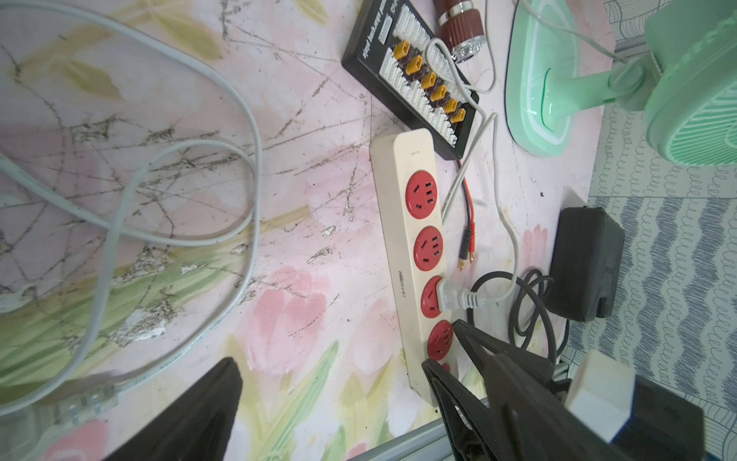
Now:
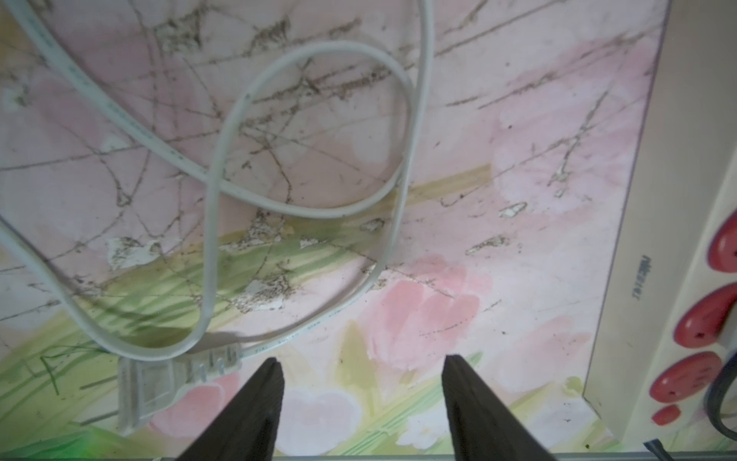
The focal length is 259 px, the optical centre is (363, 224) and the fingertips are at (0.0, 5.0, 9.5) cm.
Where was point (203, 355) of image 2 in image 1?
[72, 398]
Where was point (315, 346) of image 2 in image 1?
[198, 368]
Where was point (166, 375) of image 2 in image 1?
[25, 426]
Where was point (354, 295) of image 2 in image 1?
[230, 308]
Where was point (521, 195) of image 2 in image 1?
[330, 221]
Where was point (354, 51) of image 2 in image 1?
[217, 145]
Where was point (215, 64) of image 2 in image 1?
[118, 149]
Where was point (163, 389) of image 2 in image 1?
[21, 439]
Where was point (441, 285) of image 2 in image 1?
[296, 289]
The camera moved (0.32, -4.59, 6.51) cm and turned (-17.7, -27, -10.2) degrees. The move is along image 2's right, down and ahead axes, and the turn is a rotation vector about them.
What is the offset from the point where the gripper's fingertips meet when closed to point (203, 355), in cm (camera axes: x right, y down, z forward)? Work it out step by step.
Same point in image 1: (72, 398)
Lens distortion: small
Corrected for the turn = (72, 398) rotated by (17.7, 27, 10.2) degrees = (265, 243)
Parallax in y = 243 - 355 = -112 px
Pixels from centre = 243 - 224 = 19 px
Depth = (focal length · move down - pixels from centre · move ahead) / parallax = (259 · (-4.59) - 19 · 6.51) / (-112) = (-1188.81 - 123.69) / (-112) = -1312.5 / (-112) = 11.7 cm
Right of the camera ≈ -7.2 cm
Down from the camera ≈ 5.5 cm
From the fingertips = (right, down, depth) - fingertips = (-7.2, 5.5, 11.7) - (0.0, 5.0, 9.5) = (-7.2, 0.5, 2.2) cm
Between the fingers? no
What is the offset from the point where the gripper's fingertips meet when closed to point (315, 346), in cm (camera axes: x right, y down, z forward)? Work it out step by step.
Same point in image 1: (198, 368)
Lens distortion: small
Corrected for the turn = (198, 368) rotated by (17.7, 27, 10.2) degrees = (335, 248)
Parallax in y = 248 - 346 = -98 px
Pixels from centre = 248 - 224 = 24 px
Depth = (focal length · move down - pixels from centre · move ahead) / parallax = (259 · (-4.59) - 24 · 6.51) / (-98) = (-1188.81 - 156.24) / (-98) = -1345.05 / (-98) = 13.7 cm
Right of the camera ≈ -2.5 cm
Down from the camera ≈ 6.1 cm
From the fingertips = (right, down, depth) - fingertips = (-2.5, 6.1, 13.7) - (0.0, 5.0, 9.5) = (-2.5, 1.1, 4.2) cm
Between the fingers? no
